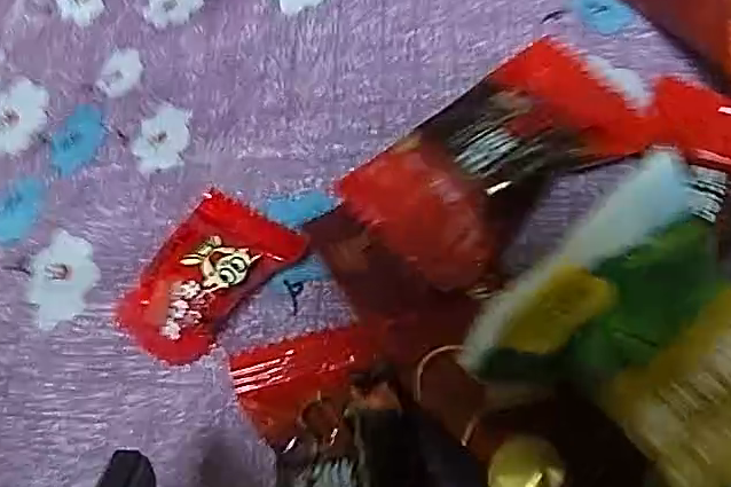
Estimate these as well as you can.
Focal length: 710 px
Query: Which half of the photo should I crop off to remove the small red candy packet located at x=221, y=252, right or left?
Result: Left
Query: Stitching this image onto the right end of a panorama, would the small red candy packet located at x=221, y=252 sit nearer the stitch line than the far edge?
Result: Yes
